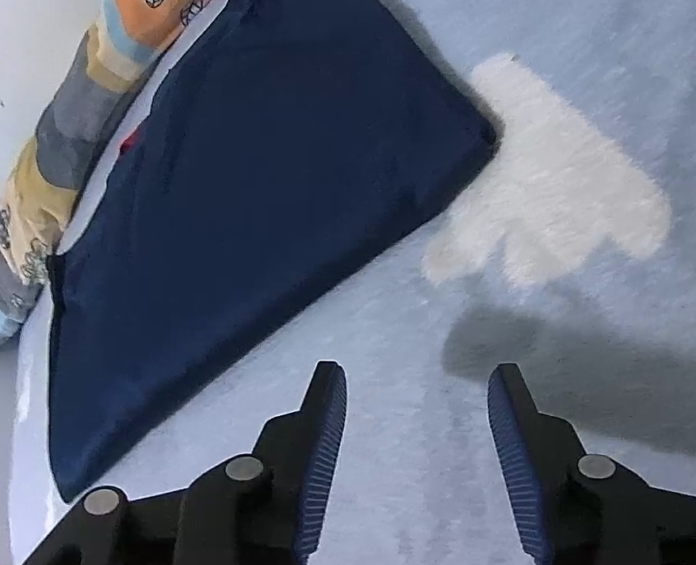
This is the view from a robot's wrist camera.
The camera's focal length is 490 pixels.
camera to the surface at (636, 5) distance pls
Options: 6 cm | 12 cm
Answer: 12 cm
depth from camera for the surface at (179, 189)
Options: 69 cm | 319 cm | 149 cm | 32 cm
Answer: 32 cm
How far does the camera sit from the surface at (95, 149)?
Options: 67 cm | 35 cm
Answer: 67 cm
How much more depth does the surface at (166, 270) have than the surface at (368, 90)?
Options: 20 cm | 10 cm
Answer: 10 cm
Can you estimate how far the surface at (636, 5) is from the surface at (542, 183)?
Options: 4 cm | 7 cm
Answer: 7 cm
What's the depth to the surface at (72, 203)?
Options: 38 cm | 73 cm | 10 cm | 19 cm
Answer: 73 cm
